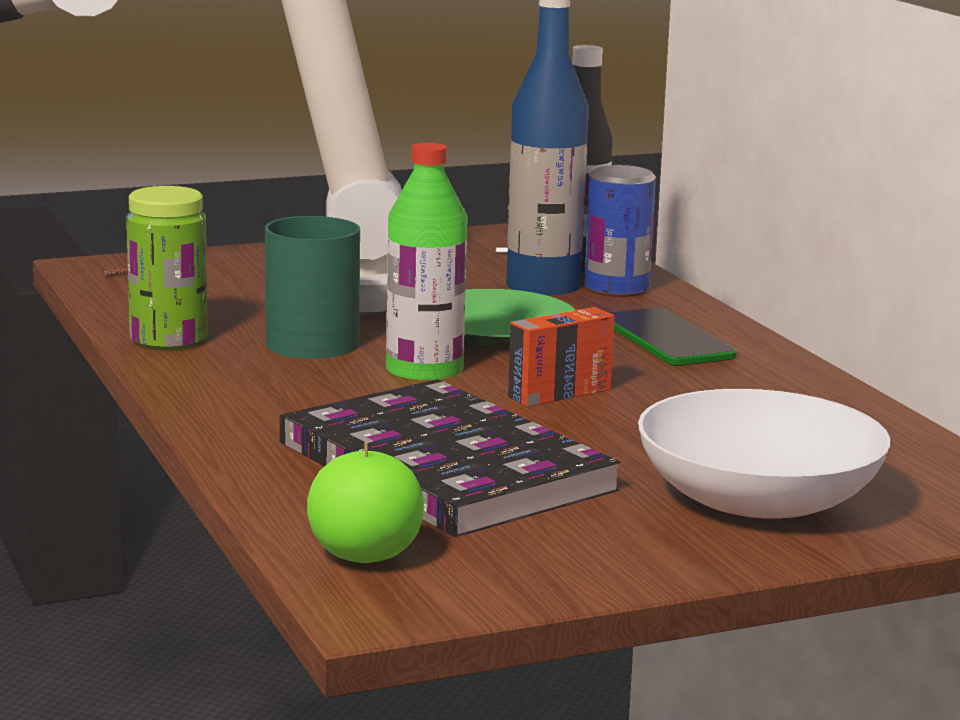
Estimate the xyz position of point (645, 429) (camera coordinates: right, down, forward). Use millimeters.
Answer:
(125, 53, 1526)

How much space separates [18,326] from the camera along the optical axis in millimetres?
3270

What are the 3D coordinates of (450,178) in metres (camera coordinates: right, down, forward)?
(-0.095, -0.586, 6.499)

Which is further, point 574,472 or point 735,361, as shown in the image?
point 735,361

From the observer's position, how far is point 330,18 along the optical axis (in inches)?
73.49

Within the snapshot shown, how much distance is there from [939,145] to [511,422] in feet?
1.739

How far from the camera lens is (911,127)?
6.188 feet

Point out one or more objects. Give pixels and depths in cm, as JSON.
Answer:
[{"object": "box", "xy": [560, 356], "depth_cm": 170.8}, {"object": "bottle", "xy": [548, 165], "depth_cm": 197.8}]

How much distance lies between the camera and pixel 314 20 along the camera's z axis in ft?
6.114

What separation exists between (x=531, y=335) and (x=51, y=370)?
178.5cm

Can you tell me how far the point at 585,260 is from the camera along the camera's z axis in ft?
6.876

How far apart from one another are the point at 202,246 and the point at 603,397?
0.387 meters

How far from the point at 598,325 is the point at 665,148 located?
0.668 m

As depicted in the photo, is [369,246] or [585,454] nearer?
[585,454]

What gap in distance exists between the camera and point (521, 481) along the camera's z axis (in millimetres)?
1479

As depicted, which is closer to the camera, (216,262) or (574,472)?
(574,472)

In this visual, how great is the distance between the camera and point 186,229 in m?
1.785

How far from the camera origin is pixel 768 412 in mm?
1593
